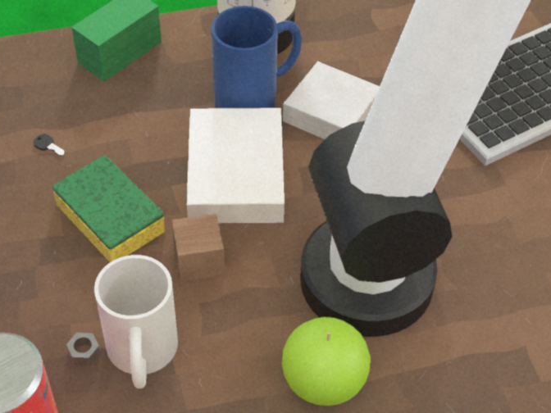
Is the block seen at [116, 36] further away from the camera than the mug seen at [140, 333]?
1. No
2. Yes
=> 2.
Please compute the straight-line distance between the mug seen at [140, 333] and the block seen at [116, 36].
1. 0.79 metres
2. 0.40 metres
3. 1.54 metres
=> 2.
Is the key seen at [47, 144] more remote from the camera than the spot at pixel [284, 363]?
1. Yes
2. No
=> 1.
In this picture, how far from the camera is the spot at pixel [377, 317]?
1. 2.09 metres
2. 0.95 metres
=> 2.
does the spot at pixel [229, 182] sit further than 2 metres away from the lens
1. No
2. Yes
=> 1.
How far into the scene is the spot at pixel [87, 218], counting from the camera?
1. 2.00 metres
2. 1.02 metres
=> 2.
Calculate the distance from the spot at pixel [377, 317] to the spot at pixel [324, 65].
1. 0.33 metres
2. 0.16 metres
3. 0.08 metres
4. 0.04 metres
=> 1.
